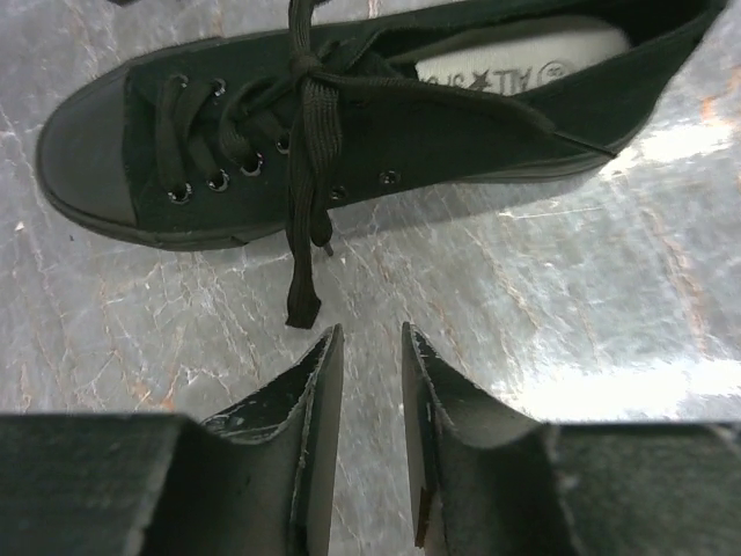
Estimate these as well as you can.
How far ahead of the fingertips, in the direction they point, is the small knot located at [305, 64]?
It's 2.1in.
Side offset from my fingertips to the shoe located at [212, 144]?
2.4in left or so.
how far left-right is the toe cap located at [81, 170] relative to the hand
Close to 4.6in left.
